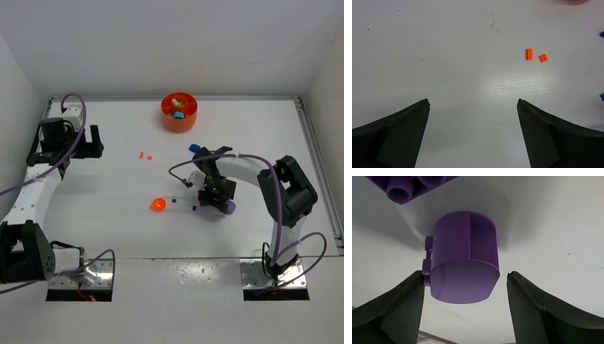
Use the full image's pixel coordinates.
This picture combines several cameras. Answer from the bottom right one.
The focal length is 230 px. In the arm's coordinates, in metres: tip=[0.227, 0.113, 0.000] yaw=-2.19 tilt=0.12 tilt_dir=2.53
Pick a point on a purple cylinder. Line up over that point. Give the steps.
Purple cylinder: pixel (464, 252)
Going straight down, the gripper lands at: (465, 273)
Offset right in the picture ≈ 0.001 m
Offset up in the picture ≈ 0.037 m
Picture right, in the arm's axes = (cos(yaw), sin(yaw)) = (cos(-2.19), sin(-2.19)) = (-0.580, -0.814)
Picture up, in the arm's axes = (-sin(yaw), cos(yaw)) = (0.814, -0.580)
Move = offset right * picture right + offset up * picture up = 0.001 * (-0.580, -0.814) + 0.037 * (0.814, -0.580) = (0.030, -0.022) m
New position = tip + move = (0.227, 0.113) + (0.030, -0.022) = (0.257, 0.091) m
Length of the move = sqrt(0.030^2 + (-0.022)^2) = 0.037 m
Lined up already (within 0.02 m)? 0.037 >= 0.02, so no
